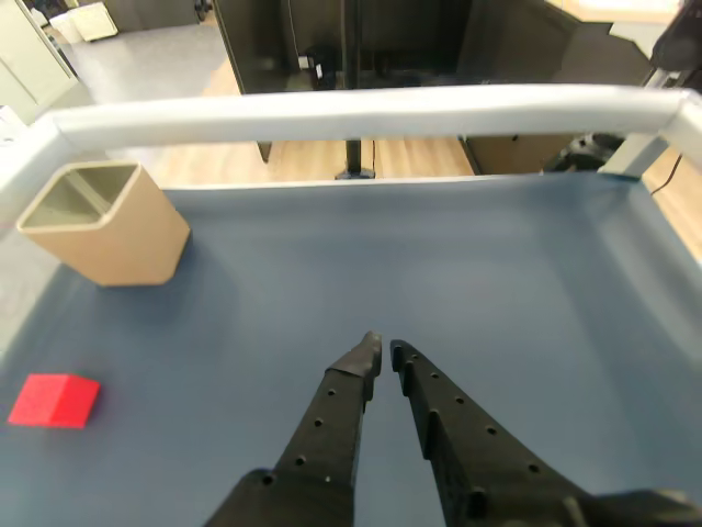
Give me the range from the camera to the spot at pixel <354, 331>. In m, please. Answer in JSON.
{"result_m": 0.464}
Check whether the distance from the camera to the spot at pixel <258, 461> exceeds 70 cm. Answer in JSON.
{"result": false}
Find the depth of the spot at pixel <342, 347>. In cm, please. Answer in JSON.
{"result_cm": 45.1}
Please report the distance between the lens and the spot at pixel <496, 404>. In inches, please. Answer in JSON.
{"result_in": 15.6}
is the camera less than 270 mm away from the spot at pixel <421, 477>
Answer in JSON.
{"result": false}
